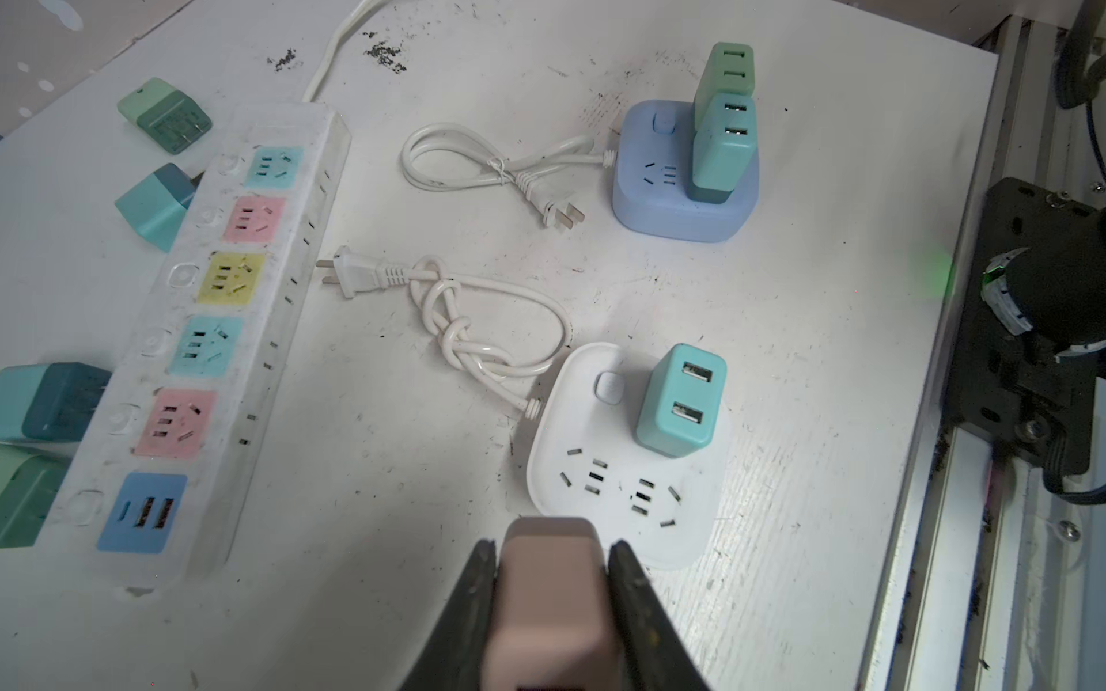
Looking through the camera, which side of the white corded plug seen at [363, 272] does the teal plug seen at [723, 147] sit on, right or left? right
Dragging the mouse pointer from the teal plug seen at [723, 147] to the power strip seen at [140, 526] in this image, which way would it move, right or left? left
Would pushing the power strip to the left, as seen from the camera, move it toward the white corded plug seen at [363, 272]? no
